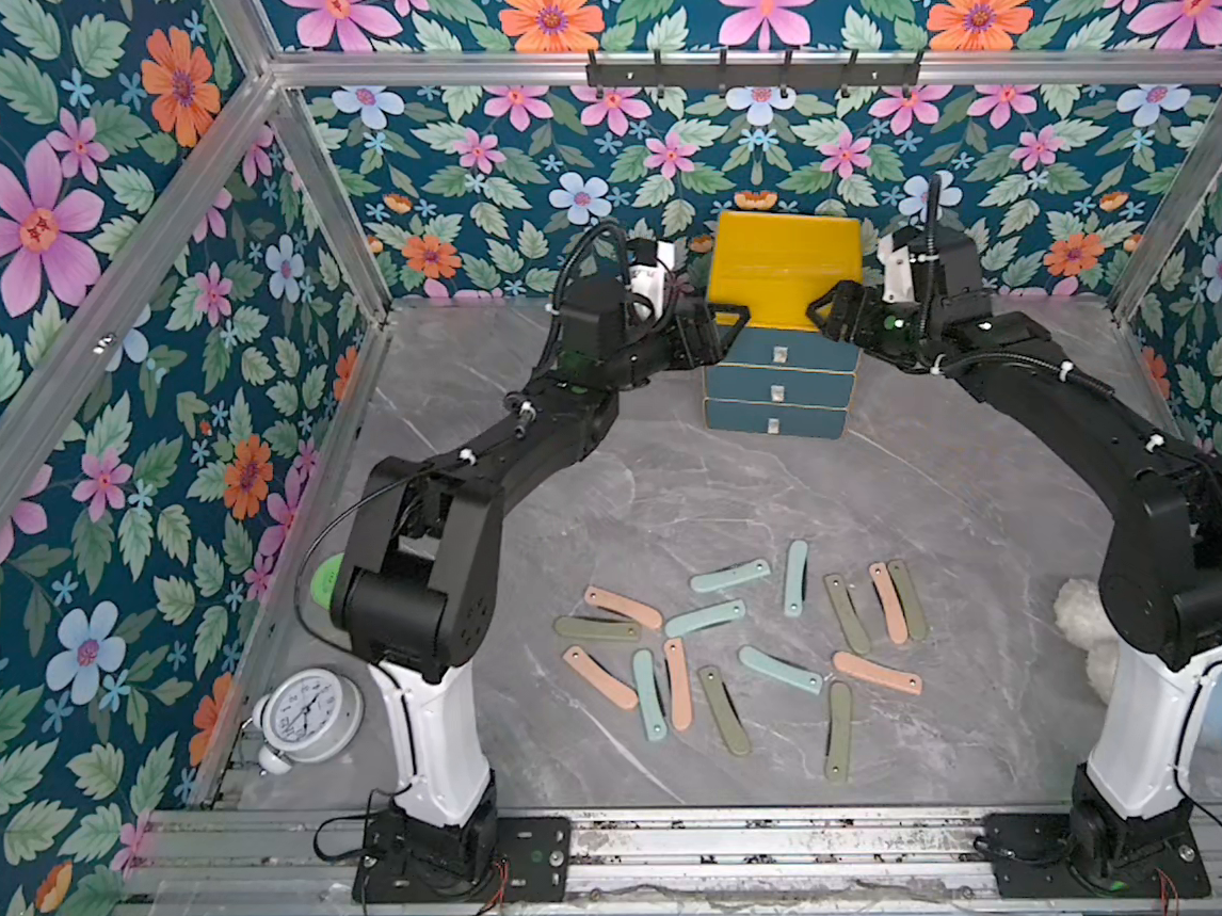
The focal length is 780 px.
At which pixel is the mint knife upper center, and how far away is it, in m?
(759, 568), 0.938 m
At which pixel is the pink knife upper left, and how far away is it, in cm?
(611, 600), 91.3 cm
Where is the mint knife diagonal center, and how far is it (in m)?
(750, 655), 0.878 m
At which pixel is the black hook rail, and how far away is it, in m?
(660, 77), 0.936 m
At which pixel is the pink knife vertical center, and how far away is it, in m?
(674, 647), 0.880 m
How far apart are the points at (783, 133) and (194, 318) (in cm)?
73.1
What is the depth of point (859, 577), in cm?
94.0
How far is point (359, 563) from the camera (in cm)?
52.6
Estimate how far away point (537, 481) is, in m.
0.63
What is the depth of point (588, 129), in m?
1.03
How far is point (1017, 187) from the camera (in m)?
1.10
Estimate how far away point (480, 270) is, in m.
1.21
